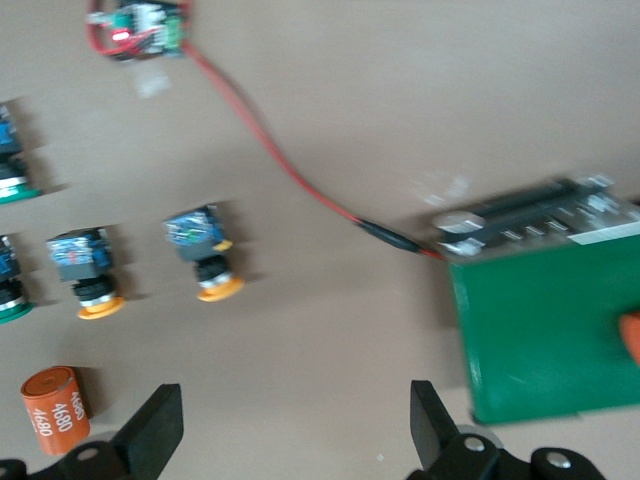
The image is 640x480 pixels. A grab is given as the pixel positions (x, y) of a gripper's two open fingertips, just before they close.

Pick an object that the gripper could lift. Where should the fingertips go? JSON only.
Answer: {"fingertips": [[74, 222], [136, 301]]}

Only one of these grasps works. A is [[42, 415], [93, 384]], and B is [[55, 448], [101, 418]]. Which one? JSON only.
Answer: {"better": "A", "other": "slips"}

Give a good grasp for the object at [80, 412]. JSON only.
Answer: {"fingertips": [[14, 374], [93, 375]]}

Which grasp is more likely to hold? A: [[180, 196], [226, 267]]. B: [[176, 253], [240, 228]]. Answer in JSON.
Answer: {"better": "B", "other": "finger_hits_object"}

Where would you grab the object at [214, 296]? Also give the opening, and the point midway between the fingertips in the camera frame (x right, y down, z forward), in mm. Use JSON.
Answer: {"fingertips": [[168, 245], [241, 220]], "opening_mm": 73, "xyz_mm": [-104, -10, 337]}

